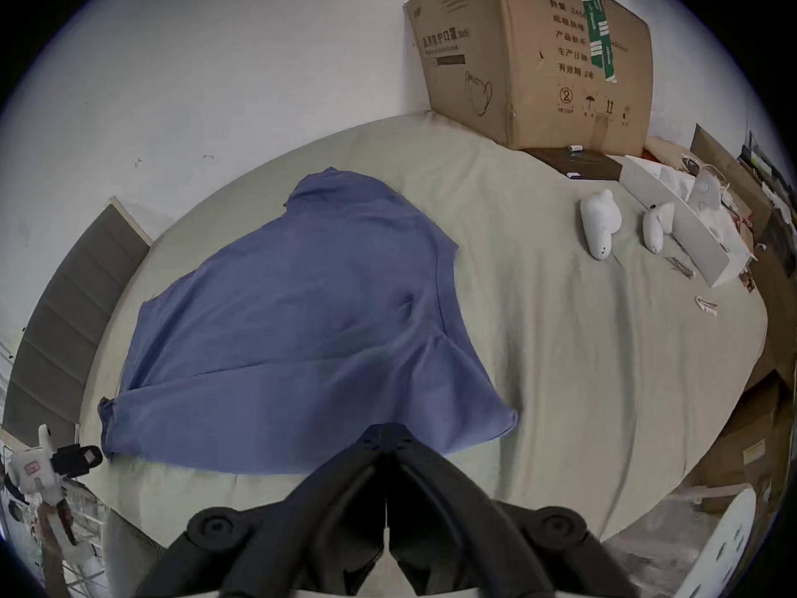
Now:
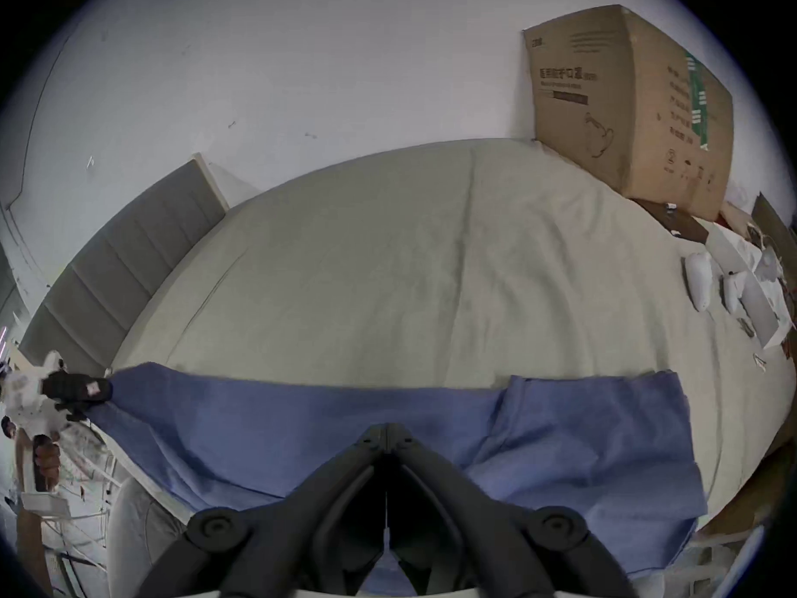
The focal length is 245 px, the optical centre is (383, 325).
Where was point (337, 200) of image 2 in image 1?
[225, 221]
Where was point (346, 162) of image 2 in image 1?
[246, 173]
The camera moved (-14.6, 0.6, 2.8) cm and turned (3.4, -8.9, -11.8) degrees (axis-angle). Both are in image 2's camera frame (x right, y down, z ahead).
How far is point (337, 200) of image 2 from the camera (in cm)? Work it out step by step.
Same point in image 1: (225, 221)
Lens distortion: too large to triangulate
Depth ≈ 54.8 cm
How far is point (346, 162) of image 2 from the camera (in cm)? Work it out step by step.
Same point in image 1: (246, 173)
Lens distortion: too large to triangulate
Depth ≈ 85.9 cm
